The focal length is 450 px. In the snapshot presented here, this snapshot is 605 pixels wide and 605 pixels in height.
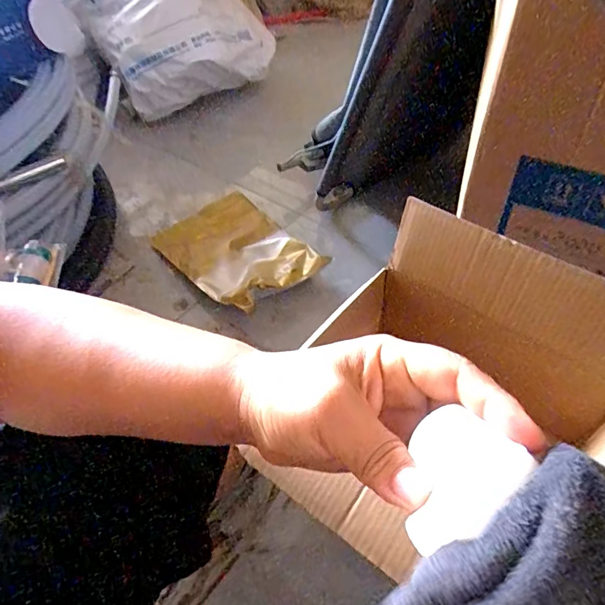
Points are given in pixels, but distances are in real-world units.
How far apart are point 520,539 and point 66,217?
38.51 inches

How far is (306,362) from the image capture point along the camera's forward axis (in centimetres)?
21.2

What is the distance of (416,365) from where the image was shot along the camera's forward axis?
0.647 feet

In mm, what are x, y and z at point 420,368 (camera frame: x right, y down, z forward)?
(51, 29, 195)

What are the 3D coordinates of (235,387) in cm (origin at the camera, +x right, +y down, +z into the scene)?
(-3.2, 4.1, 21.9)

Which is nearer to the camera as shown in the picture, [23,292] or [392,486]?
[392,486]

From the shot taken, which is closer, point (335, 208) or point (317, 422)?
point (317, 422)

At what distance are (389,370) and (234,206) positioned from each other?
1.03m

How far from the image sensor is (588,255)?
65.2 cm

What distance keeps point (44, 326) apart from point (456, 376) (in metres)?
0.23

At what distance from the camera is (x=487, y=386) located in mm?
179

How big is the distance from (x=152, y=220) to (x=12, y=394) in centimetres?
122.1

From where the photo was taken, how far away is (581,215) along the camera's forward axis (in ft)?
2.07

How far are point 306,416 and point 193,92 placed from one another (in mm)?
1462

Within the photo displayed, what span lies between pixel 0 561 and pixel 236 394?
261 mm

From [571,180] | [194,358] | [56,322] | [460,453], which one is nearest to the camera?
[460,453]

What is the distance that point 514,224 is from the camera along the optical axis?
68.5 cm

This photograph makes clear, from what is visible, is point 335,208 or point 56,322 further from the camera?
point 335,208

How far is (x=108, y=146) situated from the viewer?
112.9 cm

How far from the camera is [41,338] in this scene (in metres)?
0.25

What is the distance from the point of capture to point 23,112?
0.88 metres

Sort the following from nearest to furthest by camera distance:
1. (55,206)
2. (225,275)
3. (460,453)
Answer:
(460,453) < (55,206) < (225,275)

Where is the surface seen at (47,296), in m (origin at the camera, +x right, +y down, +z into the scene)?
(-0.158, -0.004, 0.281)
